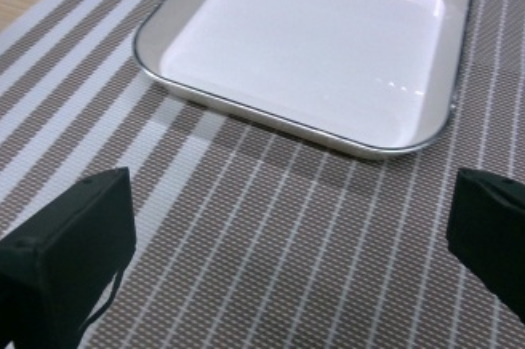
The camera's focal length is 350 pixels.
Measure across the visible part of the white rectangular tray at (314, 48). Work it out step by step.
Actual span ≈ 15.3 cm
Opposite edges: (138, 61), (458, 61)
Span in the image = 458 - 138 = 320 px
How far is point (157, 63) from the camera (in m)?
0.181
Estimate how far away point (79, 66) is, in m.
0.187
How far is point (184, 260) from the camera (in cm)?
13.3
